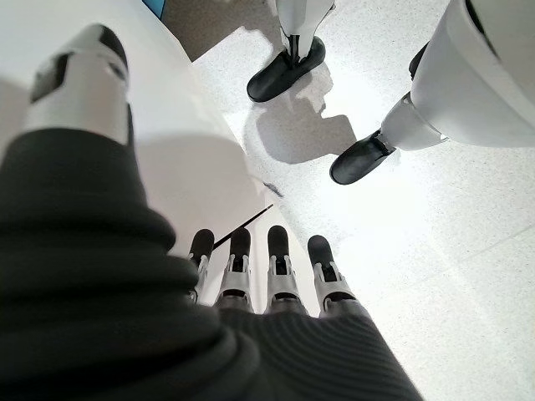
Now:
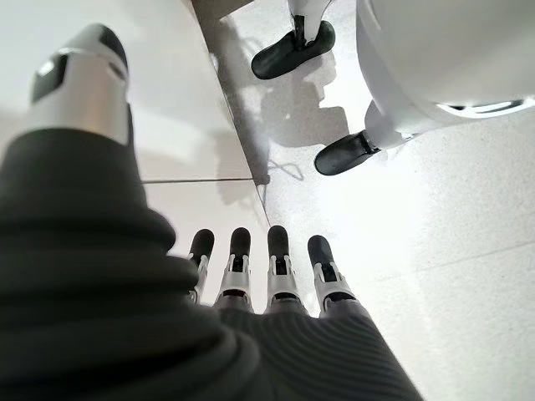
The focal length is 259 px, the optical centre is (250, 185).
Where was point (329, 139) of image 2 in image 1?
[340, 149]
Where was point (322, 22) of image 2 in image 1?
[313, 38]
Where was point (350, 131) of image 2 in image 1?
[357, 138]
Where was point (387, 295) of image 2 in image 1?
[434, 296]
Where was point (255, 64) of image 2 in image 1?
[250, 89]
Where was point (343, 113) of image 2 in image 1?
[347, 120]
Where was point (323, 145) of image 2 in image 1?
[334, 155]
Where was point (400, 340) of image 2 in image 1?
[457, 340]
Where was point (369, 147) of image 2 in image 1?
[386, 149]
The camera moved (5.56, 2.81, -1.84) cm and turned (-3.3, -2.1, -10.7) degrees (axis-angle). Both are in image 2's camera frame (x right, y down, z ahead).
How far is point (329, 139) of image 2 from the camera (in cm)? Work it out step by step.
In image 1: (340, 149)
Lens distortion: small
With the camera's turn undone = (340, 149) rotated by (3.3, 2.1, 10.7) degrees = (358, 152)
Shift in x = 358 - 329 = 29 px
Pixels from centre = 358 - 250 = 108 px
Depth = (focal length * move right - pixels from centre * move ahead) / shift = (259 * 5.56 - 108 * (-1.84)) / 29 = (1440.04 - (-198.72)) / 29 = 1638.76 / 29 = 56.5 cm
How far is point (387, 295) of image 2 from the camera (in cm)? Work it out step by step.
In image 1: (434, 296)
Lens distortion: too large to triangulate
Depth ~ 54.4 cm
